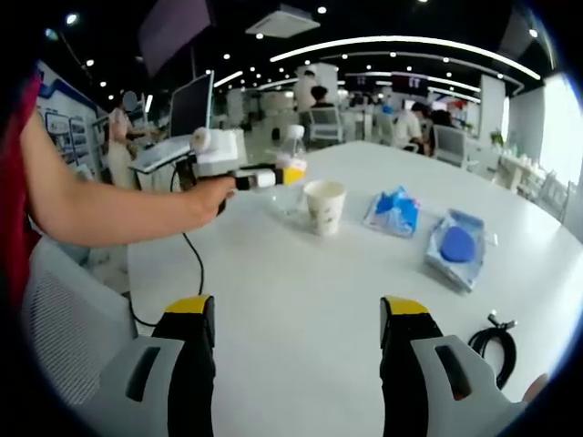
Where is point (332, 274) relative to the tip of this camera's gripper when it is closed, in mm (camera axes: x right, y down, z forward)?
(41, 31, 138)

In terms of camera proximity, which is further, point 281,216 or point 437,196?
point 437,196

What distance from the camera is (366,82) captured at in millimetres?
2550

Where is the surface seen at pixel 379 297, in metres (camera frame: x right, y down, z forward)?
(0.111, 0.110, 0.222)

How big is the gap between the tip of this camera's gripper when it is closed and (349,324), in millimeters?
113

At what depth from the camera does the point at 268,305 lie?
0.227 metres

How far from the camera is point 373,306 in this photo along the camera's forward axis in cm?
21.2

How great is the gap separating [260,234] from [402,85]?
3.195 metres

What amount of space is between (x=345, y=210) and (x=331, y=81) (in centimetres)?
609.5

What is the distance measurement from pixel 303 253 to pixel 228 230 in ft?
0.537

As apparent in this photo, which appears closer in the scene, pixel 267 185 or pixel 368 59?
pixel 267 185

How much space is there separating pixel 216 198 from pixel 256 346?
21.0cm

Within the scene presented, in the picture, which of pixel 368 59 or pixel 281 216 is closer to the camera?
pixel 281 216

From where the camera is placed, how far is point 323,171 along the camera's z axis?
61.8cm

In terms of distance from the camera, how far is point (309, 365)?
6.15 inches

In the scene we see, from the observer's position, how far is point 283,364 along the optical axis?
0.520 ft

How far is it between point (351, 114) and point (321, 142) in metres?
1.050

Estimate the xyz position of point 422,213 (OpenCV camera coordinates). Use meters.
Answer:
(0.291, -0.002, 0.378)

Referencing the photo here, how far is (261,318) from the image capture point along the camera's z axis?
210 mm

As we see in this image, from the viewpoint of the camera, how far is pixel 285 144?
34.5 cm

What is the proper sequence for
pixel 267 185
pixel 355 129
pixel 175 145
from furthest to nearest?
pixel 355 129 > pixel 175 145 > pixel 267 185

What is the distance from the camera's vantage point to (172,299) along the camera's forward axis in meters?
0.226

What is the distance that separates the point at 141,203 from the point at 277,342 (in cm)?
24.1

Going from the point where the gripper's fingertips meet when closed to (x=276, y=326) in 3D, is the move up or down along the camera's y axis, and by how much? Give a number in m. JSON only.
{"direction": "down", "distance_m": 0.077}

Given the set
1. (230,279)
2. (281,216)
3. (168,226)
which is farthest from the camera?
(281,216)

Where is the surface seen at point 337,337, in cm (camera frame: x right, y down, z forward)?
(4.7, 13.9, 18.3)

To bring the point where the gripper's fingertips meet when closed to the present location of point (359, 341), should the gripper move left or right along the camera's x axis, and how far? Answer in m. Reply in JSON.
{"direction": "right", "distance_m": 0.060}
